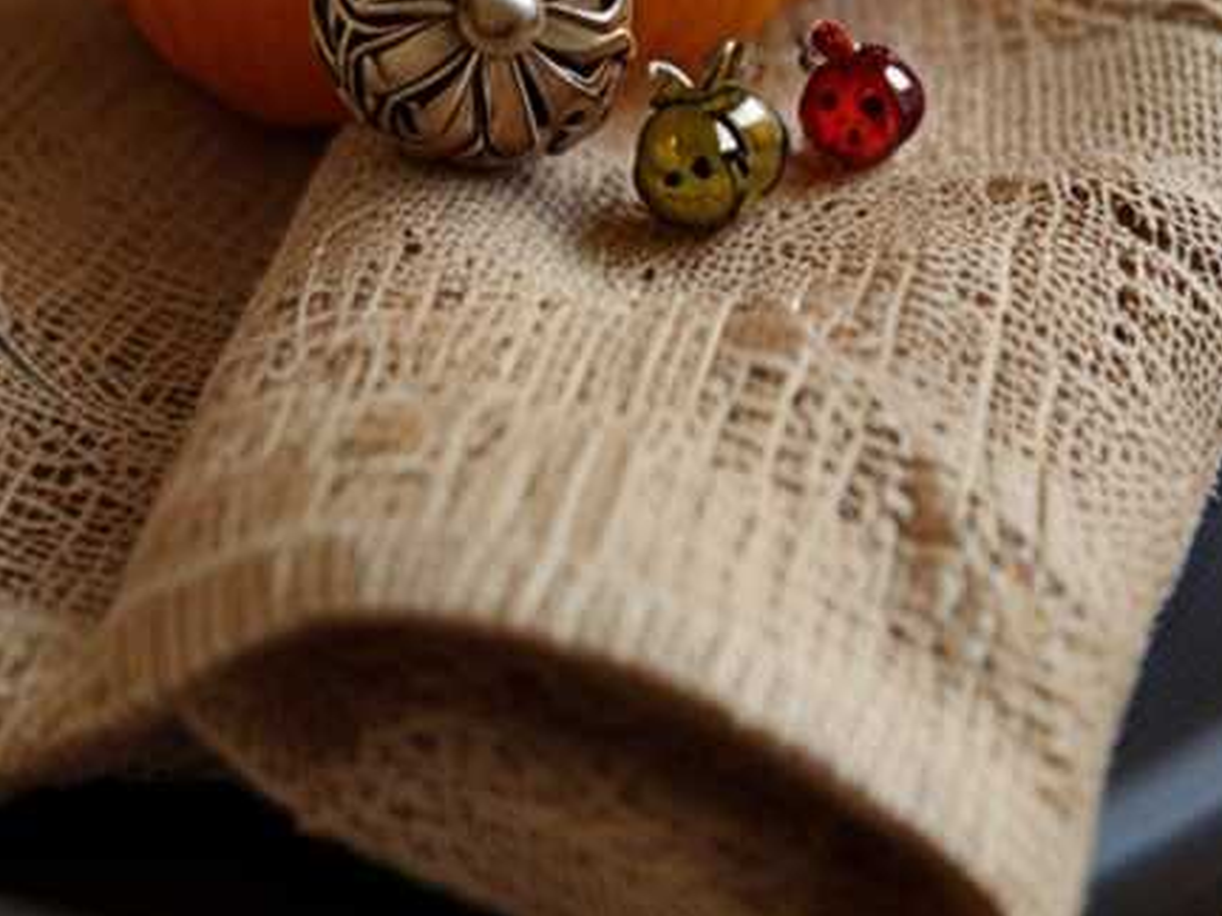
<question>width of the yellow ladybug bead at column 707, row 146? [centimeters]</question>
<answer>1.3 cm</answer>
